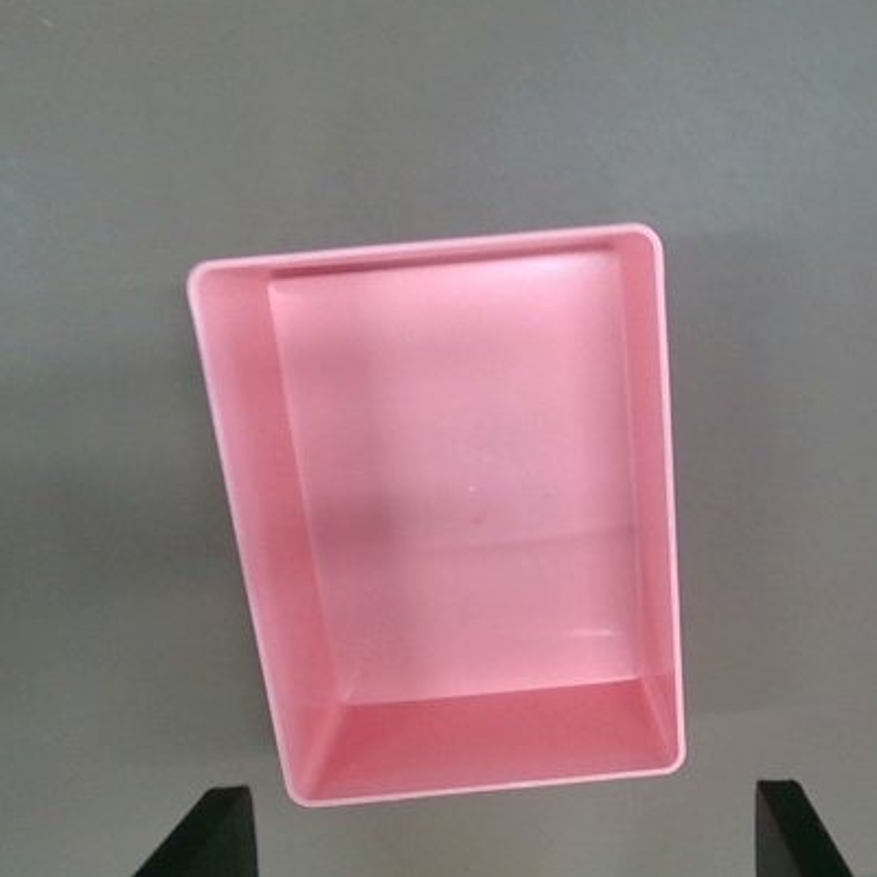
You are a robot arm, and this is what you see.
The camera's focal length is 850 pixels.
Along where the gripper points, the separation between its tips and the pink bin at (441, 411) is 393 mm.
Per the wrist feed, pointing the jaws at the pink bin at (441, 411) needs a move up.
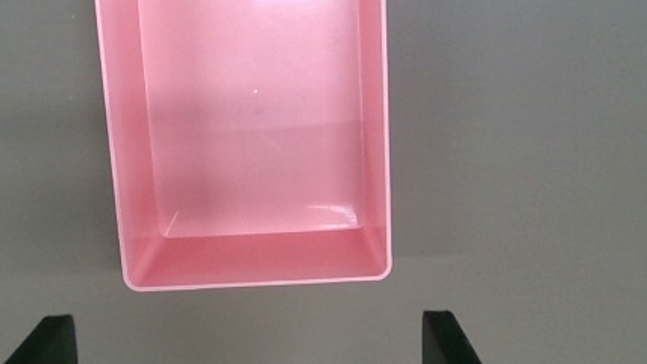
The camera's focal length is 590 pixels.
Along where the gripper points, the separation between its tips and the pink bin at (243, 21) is 435 mm.
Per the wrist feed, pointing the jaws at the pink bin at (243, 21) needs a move up.
